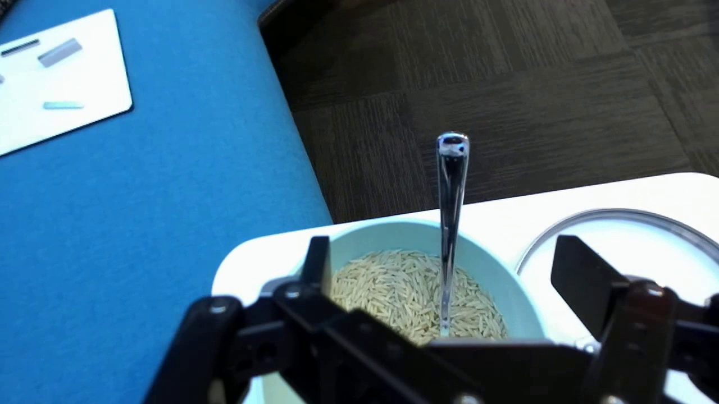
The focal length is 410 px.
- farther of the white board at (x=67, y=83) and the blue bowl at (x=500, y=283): The white board
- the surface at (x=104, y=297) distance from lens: 47.4 centimeters
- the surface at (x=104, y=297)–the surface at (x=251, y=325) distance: 45.7 centimeters
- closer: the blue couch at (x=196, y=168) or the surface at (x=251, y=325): The surface at (x=251, y=325)
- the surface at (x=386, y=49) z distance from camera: 115.4 centimeters
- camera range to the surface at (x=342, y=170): 102.6 centimeters
